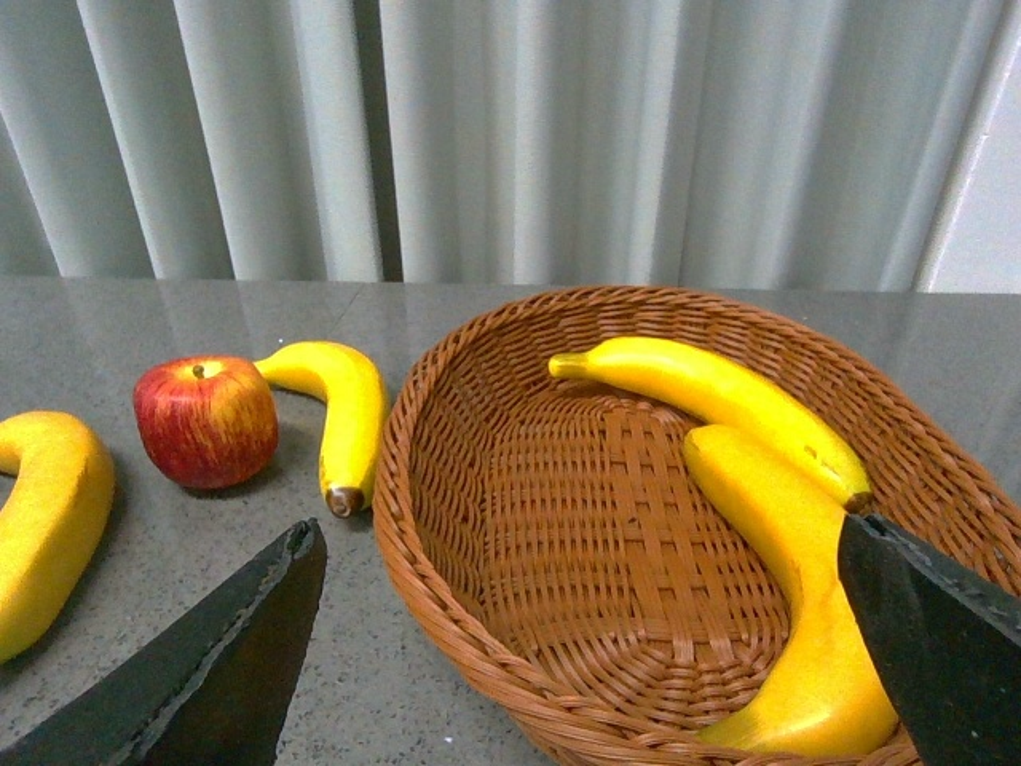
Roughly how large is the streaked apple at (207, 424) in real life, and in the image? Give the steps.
Real span: about 7.2 cm
Endpoints: (194, 358), (220, 487)
Span in the image = sqrt((220 - 194)^2 + (487 - 358)^2) = 132 px
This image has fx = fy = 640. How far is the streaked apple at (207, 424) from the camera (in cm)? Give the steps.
Depth = focal length * real span / span in the image = 640 * 7.2 / 132 = 34.9 cm
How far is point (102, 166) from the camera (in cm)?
62.8
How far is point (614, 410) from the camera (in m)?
0.404
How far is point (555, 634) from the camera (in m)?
0.261
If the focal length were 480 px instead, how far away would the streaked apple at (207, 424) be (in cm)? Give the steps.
Depth = focal length * real span / span in the image = 480 * 7.2 / 132 = 26.2 cm
